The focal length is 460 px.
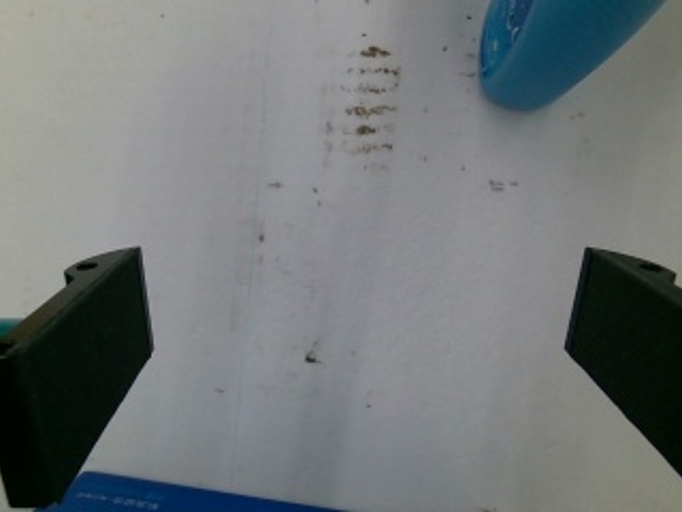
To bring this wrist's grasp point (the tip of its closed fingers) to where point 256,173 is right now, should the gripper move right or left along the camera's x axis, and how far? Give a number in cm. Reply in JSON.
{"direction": "left", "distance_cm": 5.3}

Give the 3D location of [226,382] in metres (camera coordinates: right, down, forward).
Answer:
(-0.067, 0.075, 0.269)

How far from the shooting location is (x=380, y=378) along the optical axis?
0.27 metres

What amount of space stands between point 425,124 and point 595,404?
18.3 centimetres

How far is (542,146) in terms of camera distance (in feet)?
0.87

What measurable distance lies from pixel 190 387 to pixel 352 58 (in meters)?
0.21

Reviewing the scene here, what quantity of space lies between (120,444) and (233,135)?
0.20 meters

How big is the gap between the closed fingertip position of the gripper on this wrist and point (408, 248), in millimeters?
156

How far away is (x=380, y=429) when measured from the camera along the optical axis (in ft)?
0.87

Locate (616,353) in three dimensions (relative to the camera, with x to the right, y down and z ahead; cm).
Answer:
(5.3, 1.9, 9.2)

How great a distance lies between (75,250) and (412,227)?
202 mm

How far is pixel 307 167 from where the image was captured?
0.27m

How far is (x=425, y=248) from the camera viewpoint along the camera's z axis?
266mm

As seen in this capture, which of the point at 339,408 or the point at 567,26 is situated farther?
the point at 339,408

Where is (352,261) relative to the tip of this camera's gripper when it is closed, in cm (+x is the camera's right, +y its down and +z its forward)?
(0.3, -0.4, 15.3)

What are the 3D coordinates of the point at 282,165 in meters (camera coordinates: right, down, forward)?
(-0.034, -0.053, 0.268)

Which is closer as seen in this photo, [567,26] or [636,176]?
[567,26]

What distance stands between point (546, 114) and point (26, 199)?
12.25 inches

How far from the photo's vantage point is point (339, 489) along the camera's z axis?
10.52 inches

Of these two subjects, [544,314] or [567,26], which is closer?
[567,26]

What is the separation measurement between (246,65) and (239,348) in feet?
0.55

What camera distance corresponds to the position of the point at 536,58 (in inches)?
8.08

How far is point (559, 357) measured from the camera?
26.4 cm

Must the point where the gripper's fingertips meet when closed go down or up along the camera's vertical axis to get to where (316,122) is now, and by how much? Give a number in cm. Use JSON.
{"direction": "up", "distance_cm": 8.4}

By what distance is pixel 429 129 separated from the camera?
0.872ft
